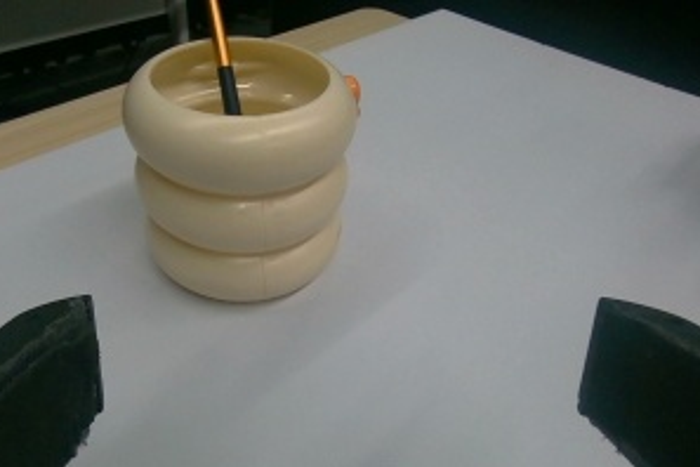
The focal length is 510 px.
Looking at the picture, what's the actual width of the cup? Roughly is fine. Reply in plain English.
=> The estimated width of the cup is 0.10m.
How far back from the lens is the cup? Roughly is fine. Reply in plain English.
=> The depth of the cup is 0.20m.
